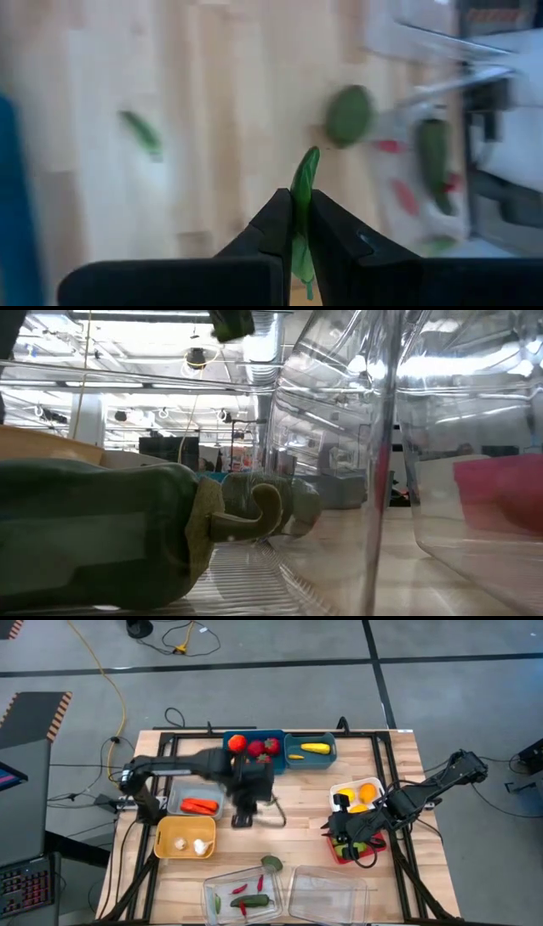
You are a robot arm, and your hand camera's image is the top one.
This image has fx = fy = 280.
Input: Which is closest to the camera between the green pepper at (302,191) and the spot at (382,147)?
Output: The green pepper at (302,191).
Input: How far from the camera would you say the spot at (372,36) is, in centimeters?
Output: Looks like 36.1 centimeters.
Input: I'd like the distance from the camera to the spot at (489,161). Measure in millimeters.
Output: Around 373 millimeters.
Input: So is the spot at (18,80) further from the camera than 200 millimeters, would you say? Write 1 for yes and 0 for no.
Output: 1
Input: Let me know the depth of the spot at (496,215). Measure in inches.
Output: Around 14.5 inches.
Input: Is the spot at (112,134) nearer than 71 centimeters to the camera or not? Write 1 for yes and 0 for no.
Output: 1
